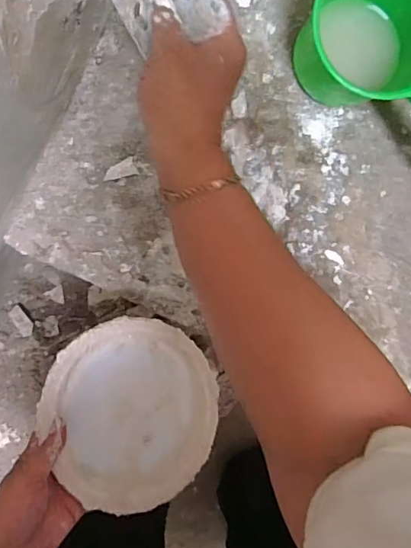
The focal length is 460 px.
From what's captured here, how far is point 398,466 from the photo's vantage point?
0.236 m

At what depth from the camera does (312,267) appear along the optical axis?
58.4 cm

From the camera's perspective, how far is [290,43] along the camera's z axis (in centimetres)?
52.7

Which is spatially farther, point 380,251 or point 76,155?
point 380,251

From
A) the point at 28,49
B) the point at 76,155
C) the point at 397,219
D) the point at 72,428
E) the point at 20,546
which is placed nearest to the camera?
the point at 28,49

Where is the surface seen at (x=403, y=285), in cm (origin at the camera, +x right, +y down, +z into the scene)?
(25.4, 1.3, 60.3)

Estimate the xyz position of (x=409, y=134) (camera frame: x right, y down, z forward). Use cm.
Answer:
(24.8, -17.0, 55.6)

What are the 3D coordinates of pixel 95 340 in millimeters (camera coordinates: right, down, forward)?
(-111, 66, 466)

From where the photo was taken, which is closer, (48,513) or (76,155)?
(48,513)

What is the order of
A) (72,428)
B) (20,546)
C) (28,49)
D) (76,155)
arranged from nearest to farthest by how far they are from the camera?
(28,49), (20,546), (72,428), (76,155)

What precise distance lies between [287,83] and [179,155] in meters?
0.322

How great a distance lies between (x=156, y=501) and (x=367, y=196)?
0.417 meters

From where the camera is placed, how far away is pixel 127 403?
18.65 inches

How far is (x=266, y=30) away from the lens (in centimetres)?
52.6

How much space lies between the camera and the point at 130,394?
0.476 m

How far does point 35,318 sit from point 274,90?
20.58 inches

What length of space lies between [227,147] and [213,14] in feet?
0.889

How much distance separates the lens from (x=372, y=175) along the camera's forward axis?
56.8 centimetres

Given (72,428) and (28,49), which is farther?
(72,428)

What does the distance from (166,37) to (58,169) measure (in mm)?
279

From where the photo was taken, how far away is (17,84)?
12.14 inches

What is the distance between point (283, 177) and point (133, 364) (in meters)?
0.283

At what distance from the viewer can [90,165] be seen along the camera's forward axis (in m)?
0.529
